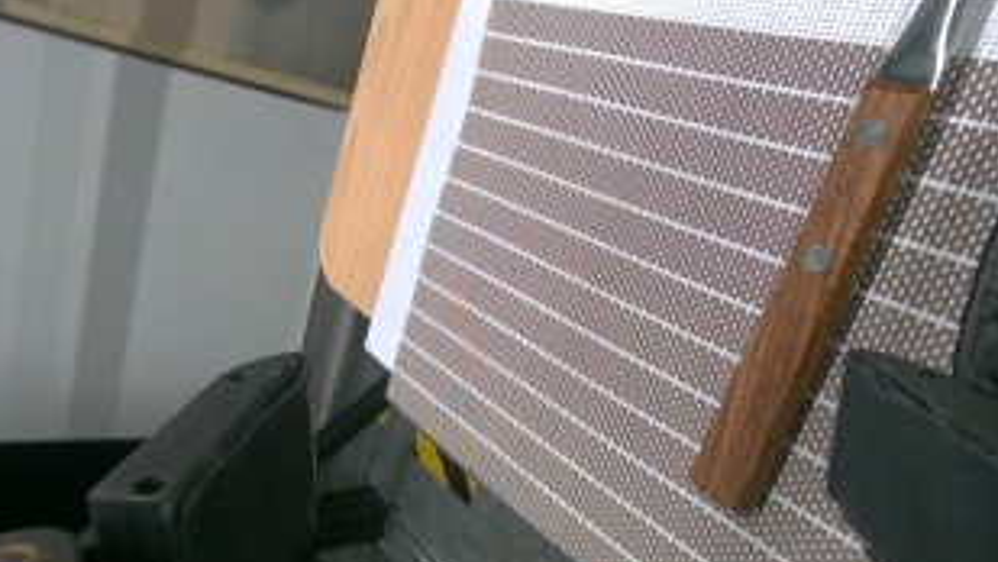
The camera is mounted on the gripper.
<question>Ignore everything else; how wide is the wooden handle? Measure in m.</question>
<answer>0.014 meters</answer>
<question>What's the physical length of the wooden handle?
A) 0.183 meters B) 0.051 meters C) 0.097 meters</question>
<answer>C</answer>
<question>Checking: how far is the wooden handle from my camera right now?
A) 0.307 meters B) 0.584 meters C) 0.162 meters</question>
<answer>C</answer>
